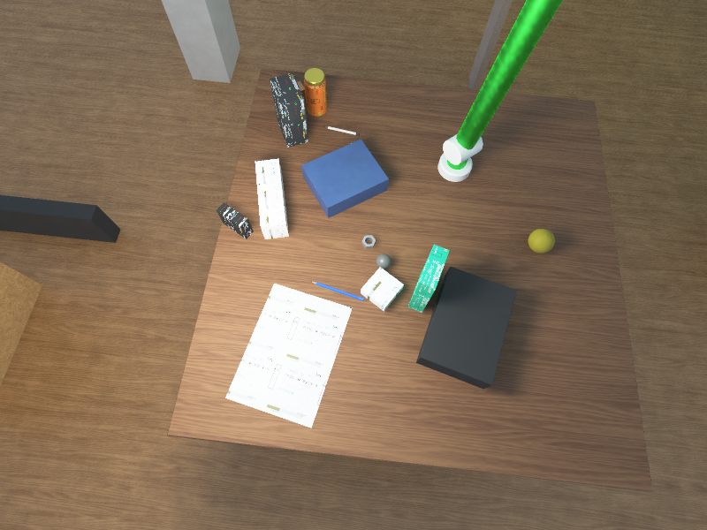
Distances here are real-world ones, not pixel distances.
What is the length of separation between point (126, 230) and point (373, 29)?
178.4cm

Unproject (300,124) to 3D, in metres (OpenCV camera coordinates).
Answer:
(-0.149, -0.391, 1.210)

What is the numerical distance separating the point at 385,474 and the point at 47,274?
1671 mm

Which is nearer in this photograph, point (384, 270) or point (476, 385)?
point (476, 385)

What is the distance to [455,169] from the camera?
1217 mm

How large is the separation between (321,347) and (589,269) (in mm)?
735

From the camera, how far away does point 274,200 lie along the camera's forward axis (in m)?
1.125

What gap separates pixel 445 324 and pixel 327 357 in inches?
11.46

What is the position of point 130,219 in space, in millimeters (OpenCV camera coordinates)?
(-1042, -212, 2021)

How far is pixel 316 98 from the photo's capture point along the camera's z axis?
1252mm

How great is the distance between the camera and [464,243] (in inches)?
45.97

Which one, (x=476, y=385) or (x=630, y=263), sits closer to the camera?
(x=476, y=385)

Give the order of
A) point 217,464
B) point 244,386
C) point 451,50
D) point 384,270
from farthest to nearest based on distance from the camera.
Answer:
point 451,50 > point 217,464 > point 384,270 > point 244,386

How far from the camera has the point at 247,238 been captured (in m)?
1.156

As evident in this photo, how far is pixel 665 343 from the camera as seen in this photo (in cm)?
185.3

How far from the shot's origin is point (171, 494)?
1.583 m

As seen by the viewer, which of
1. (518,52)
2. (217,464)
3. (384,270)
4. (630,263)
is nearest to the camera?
(518,52)

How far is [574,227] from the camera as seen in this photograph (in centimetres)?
119.6

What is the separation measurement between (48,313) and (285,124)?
4.635 feet

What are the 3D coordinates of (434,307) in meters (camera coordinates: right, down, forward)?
(0.203, 0.107, 1.084)

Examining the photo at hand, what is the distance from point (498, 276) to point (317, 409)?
0.568 metres

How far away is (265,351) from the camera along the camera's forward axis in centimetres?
104.0

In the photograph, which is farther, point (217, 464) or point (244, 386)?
point (217, 464)
